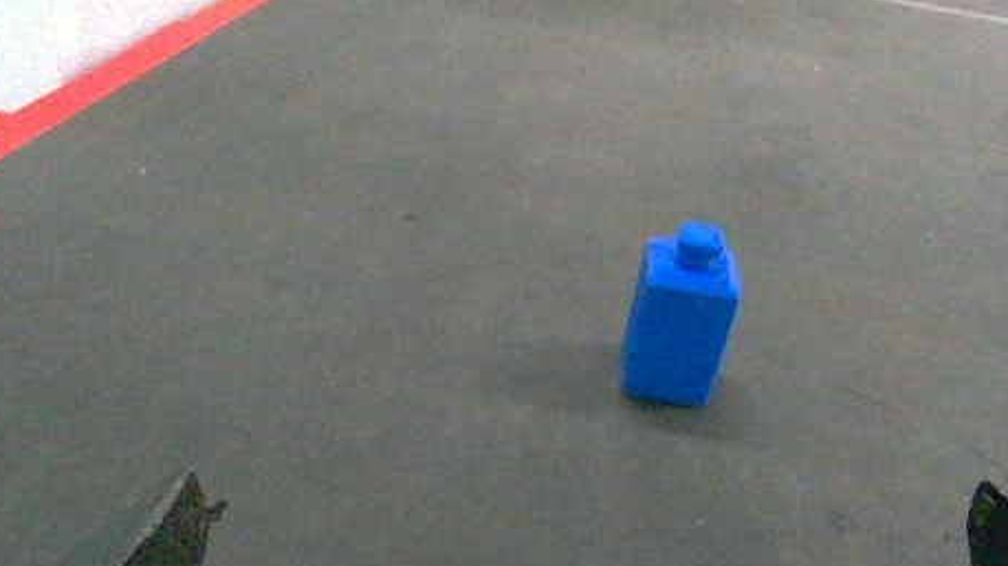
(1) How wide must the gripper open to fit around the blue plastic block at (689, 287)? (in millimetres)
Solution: 50 millimetres.
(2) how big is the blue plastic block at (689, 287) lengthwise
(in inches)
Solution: 3.7 inches.
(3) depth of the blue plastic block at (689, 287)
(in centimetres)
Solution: 42.5 centimetres.
